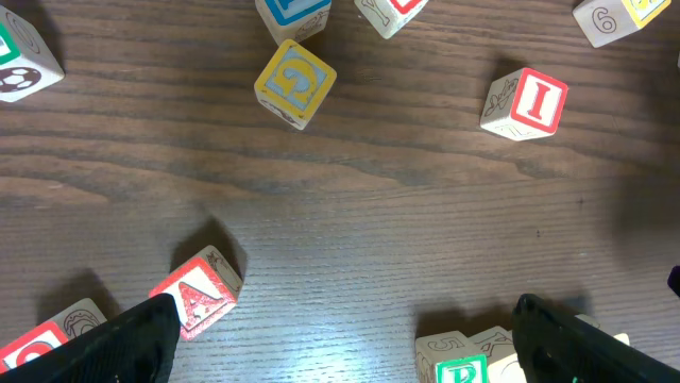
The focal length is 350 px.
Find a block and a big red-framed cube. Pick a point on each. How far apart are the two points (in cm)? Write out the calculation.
Block: pixel (295, 80), depth ~ 16.7 cm
Big red-framed cube: pixel (46, 336), depth ~ 15.1 cm
Difference across the image ~ 16.0 cm
Depth difference = 16.7 - 15.1 = 1.6 cm
Total distance = sqrt(difference across the image**2 + depth difference**2) = sqrt(16.0**2 + 1.6**2) = 16.1 cm
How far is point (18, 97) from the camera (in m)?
0.170
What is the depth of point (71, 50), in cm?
17.6
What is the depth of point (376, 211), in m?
0.207
